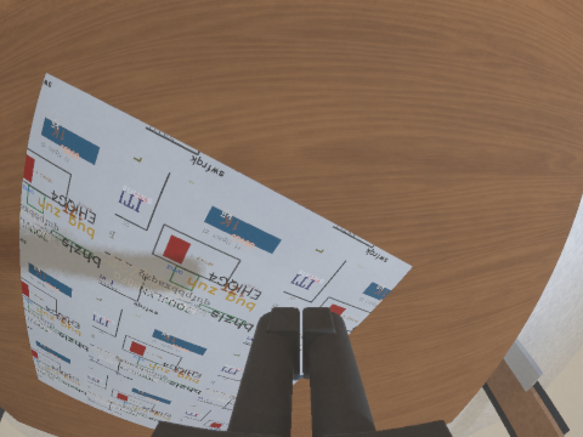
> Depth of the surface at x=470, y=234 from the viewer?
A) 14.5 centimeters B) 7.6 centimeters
A
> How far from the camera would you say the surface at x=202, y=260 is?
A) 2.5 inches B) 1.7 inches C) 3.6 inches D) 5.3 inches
D
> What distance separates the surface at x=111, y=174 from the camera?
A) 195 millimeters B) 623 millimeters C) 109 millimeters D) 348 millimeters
C
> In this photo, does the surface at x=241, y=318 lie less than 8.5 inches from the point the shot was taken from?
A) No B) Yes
B
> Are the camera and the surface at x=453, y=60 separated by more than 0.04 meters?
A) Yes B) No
A
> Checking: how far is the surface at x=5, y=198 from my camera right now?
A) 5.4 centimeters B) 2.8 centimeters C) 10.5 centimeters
C
